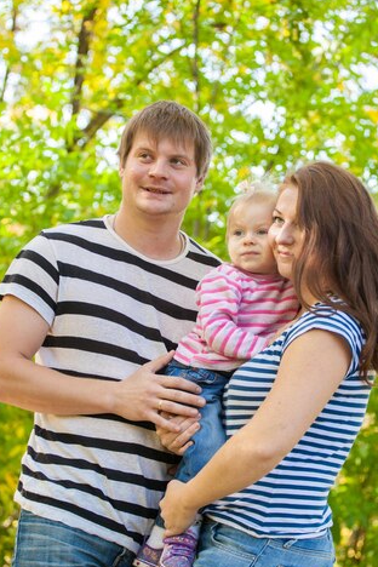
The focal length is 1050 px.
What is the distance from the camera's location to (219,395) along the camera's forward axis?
226 centimetres

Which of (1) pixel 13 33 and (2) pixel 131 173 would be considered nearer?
(2) pixel 131 173

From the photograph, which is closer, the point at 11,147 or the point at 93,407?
the point at 93,407

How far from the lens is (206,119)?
16.7ft

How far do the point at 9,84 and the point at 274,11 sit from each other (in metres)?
2.86

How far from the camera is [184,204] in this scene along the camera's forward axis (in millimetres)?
2577

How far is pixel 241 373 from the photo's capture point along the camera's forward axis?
2094 mm

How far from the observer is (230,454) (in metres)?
1.91

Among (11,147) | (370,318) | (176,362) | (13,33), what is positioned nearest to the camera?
(370,318)

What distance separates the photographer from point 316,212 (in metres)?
2.08

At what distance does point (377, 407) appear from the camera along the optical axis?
5.08 m

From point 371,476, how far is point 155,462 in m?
3.05

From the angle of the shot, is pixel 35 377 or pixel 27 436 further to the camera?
pixel 27 436

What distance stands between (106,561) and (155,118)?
105cm

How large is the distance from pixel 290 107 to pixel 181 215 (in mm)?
2636

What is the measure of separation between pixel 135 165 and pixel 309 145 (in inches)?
101

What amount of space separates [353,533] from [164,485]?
3.23 m

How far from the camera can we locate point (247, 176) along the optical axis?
4.93m

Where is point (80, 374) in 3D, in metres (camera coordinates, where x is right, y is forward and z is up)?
(-0.25, 2.37, -0.21)

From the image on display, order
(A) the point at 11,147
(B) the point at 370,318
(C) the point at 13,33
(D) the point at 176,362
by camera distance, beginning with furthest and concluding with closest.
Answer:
(C) the point at 13,33, (A) the point at 11,147, (D) the point at 176,362, (B) the point at 370,318

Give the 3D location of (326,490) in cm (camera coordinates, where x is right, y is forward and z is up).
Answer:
(28, 212, -42)

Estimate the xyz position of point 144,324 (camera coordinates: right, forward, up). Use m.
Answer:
(-0.10, 2.45, -0.10)

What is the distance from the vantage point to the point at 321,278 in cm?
205
